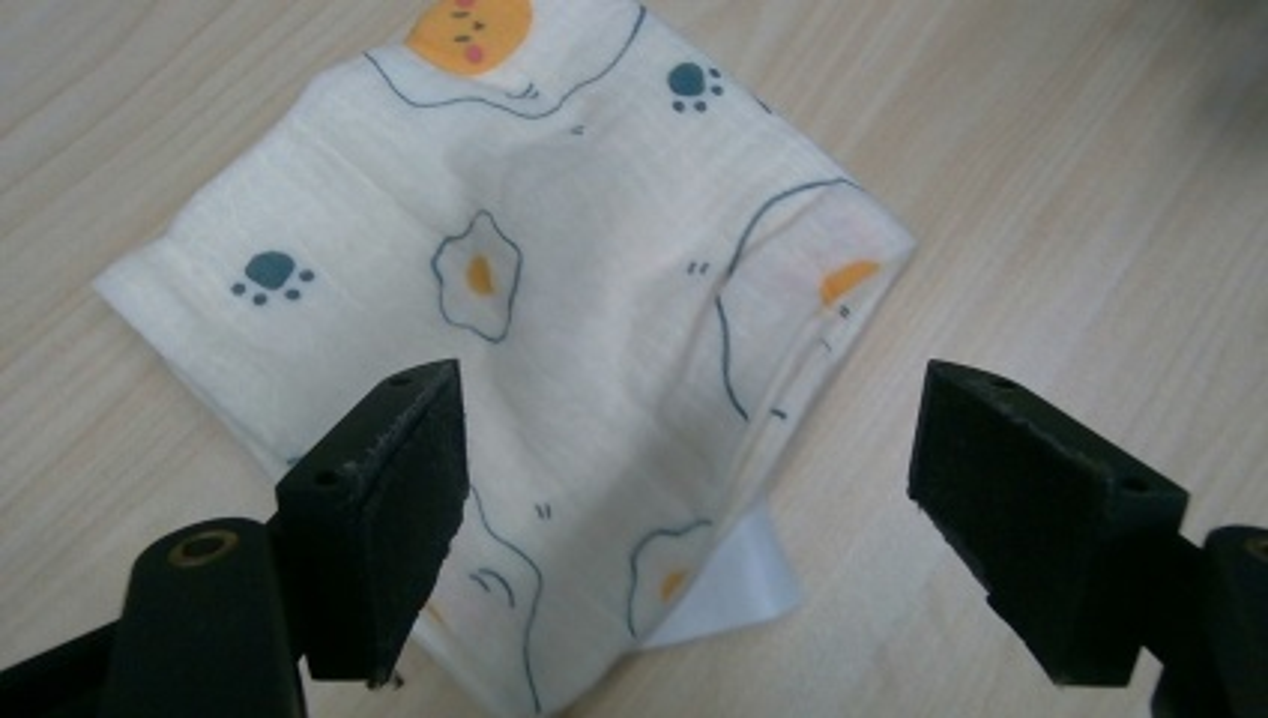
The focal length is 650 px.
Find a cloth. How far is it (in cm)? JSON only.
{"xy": [524, 201], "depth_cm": 15.7}
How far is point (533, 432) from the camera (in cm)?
14.8
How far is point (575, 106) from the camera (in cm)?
16.9
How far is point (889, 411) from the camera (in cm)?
16.8
